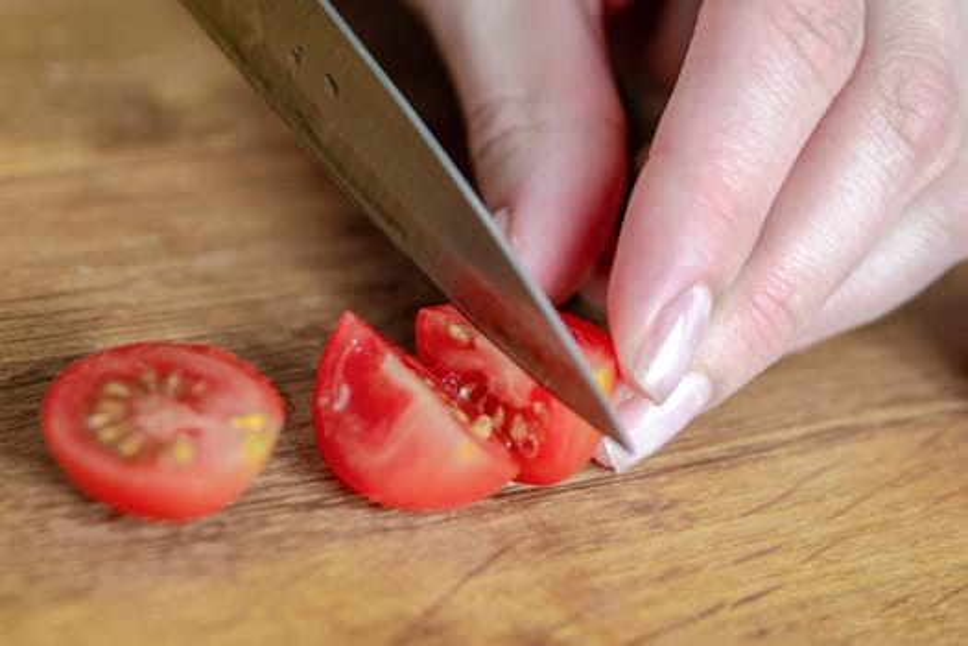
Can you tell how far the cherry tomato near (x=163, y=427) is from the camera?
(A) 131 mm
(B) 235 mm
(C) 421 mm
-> (B) 235 mm
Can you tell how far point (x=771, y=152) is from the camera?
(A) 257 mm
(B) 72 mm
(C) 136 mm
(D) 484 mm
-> (A) 257 mm
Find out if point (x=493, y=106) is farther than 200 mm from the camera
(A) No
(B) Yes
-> (B) Yes
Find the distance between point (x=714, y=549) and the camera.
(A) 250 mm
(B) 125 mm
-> (A) 250 mm
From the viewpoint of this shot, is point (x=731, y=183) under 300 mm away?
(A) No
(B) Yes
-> (B) Yes
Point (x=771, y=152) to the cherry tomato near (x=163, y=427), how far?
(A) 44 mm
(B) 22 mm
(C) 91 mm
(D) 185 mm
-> (C) 91 mm
